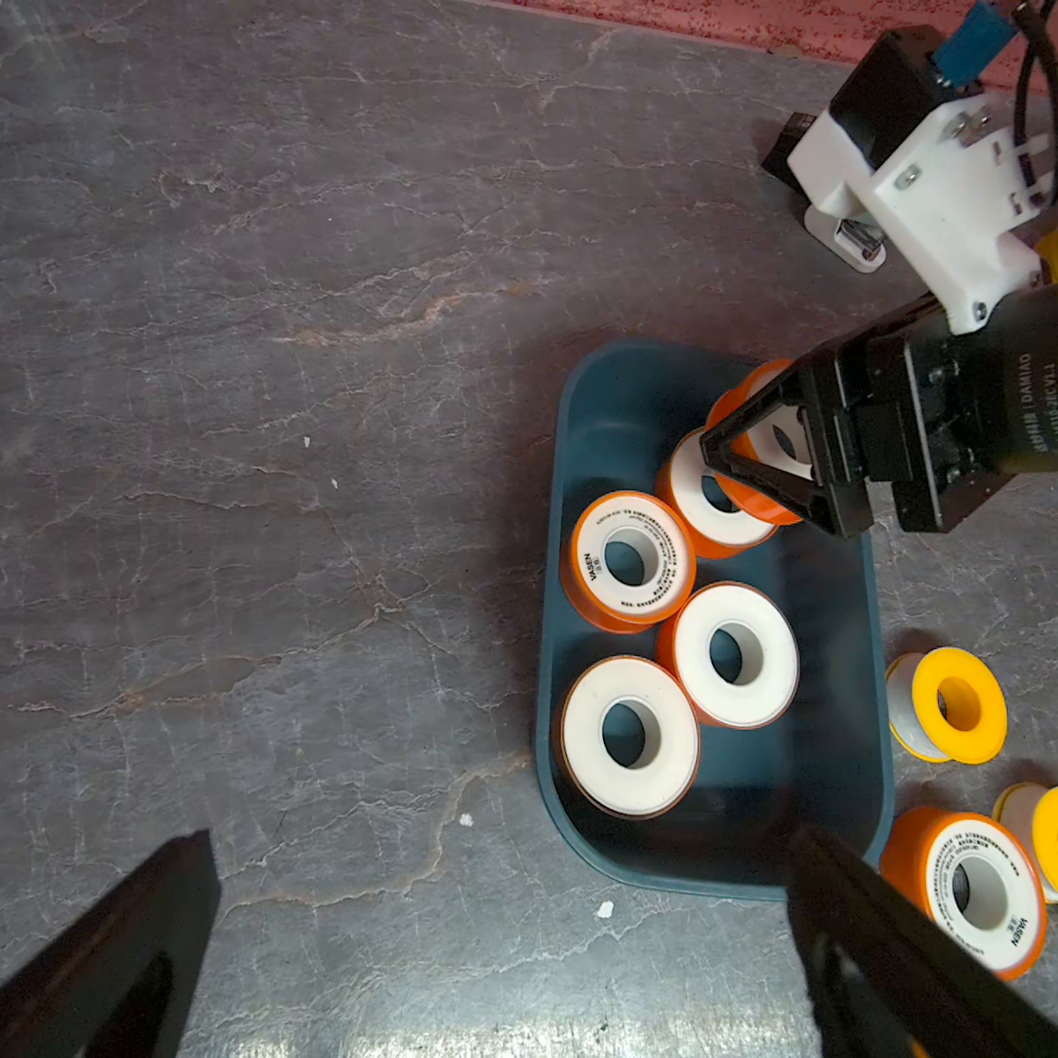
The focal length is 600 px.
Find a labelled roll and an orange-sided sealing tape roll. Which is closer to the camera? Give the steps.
Labelled roll: at (641, 787), depth ≈ 28.4 cm
Orange-sided sealing tape roll: at (629, 519), depth ≈ 33.0 cm
Compare the depths: 28.4 < 33.0
Closer: labelled roll
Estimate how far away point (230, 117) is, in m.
0.405
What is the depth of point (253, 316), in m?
0.363
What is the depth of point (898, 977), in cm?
7.0
